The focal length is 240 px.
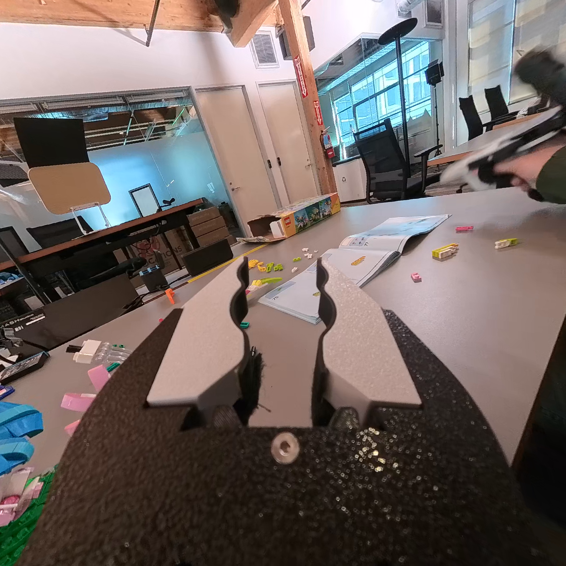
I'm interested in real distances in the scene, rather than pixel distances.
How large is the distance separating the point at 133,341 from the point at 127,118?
4.171 metres

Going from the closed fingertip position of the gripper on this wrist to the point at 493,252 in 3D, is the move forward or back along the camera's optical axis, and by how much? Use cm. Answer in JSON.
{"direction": "forward", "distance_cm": 14.3}

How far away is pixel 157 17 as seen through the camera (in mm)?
3115

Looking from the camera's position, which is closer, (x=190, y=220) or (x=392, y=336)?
(x=392, y=336)

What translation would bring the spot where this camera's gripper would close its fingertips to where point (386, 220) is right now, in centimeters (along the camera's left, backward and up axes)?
(-23.9, -40.0, 12.9)

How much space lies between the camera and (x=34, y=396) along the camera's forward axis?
1.027ft

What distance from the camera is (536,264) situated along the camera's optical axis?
250 millimetres

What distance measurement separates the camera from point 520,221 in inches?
13.80

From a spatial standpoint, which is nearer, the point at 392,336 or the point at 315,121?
the point at 392,336

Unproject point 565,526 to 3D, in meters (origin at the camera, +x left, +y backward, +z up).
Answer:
(-0.133, -0.112, -0.114)

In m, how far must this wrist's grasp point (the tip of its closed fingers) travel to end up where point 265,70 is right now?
5.500

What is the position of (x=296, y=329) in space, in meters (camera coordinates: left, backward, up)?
(-0.016, -0.276, -0.054)

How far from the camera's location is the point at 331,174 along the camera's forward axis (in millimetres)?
3715

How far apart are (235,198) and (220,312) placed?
4.578 m

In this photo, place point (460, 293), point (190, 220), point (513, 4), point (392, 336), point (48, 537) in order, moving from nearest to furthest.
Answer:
1. point (48, 537)
2. point (392, 336)
3. point (460, 293)
4. point (190, 220)
5. point (513, 4)

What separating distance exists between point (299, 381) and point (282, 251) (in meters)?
0.412

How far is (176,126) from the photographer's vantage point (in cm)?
361.5

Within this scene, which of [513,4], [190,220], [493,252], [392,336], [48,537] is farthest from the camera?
[513,4]

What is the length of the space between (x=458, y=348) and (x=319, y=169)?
4003 mm

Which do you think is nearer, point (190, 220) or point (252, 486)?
point (252, 486)

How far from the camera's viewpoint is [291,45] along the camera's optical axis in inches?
123.28

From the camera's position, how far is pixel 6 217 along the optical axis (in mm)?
2779

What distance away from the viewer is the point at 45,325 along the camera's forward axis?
0.521 meters

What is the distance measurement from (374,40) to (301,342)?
5.831 meters

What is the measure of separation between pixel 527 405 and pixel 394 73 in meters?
6.630

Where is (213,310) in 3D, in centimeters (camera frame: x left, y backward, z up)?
(2.7, -9.2, -1.1)

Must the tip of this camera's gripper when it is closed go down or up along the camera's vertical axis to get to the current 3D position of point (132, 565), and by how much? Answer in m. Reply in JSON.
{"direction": "down", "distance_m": 0.058}
